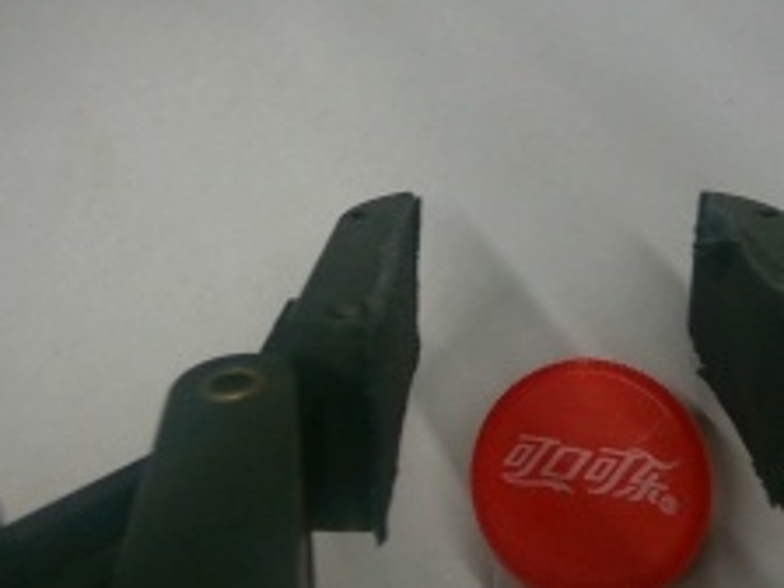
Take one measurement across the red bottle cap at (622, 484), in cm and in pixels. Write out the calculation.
Real span ≈ 2.5 cm
Opposite edges: (474, 484), (708, 484)
Span in pixels = 708 − 474 = 234 px
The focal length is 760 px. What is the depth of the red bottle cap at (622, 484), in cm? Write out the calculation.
Distance from the camera = focal length × real span / span in pixels = 760 × 2.5 / 234 = 8.1 cm
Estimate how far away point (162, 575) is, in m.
0.047
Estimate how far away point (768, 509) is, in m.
0.098
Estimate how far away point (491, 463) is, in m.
0.080
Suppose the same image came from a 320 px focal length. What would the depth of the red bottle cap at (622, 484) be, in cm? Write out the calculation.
Distance from the camera = focal length × real span / span in pixels = 320 × 2.5 / 234 = 3.4 cm
